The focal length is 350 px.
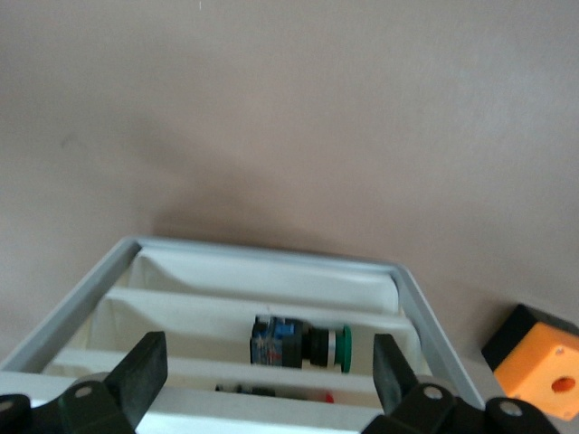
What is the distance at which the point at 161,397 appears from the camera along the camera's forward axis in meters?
0.165

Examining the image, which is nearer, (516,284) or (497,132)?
(497,132)

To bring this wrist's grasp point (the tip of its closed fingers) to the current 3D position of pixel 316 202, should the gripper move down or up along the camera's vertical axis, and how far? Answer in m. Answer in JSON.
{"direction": "up", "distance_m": 0.080}

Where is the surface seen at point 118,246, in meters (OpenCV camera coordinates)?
(-0.163, 0.024, 0.328)

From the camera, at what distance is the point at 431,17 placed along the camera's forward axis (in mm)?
272

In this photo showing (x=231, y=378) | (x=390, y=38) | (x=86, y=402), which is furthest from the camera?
(x=390, y=38)

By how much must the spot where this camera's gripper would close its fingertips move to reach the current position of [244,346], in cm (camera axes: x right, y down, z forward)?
(-3.0, 4.4, 13.0)

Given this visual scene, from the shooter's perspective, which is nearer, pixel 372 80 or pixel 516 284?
pixel 372 80

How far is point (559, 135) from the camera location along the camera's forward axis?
30.3cm

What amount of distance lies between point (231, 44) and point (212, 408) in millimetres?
264

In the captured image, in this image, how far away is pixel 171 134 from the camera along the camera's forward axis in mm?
319

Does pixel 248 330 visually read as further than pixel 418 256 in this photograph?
No

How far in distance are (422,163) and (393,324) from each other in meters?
0.145

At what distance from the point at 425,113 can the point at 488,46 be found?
67 millimetres

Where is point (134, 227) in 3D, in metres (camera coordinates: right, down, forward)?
(-0.162, 0.007, 0.359)

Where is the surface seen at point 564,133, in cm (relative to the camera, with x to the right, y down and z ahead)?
(23.6, -7.6, 30.2)

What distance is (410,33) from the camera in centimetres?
27.7

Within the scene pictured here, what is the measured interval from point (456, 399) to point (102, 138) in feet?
1.115

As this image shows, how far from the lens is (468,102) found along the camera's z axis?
0.971 feet

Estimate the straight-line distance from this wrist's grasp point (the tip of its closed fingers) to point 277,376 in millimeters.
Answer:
70

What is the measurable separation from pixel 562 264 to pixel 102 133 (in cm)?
46.7

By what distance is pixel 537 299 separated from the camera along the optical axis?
371 mm

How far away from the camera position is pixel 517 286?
36.6 centimetres

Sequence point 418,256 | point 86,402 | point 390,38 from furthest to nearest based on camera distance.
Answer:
point 418,256, point 390,38, point 86,402

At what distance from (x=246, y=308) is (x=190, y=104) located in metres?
0.183

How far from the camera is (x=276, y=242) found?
35.9 centimetres

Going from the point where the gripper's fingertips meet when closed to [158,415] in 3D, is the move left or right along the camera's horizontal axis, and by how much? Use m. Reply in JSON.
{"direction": "left", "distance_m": 0.050}
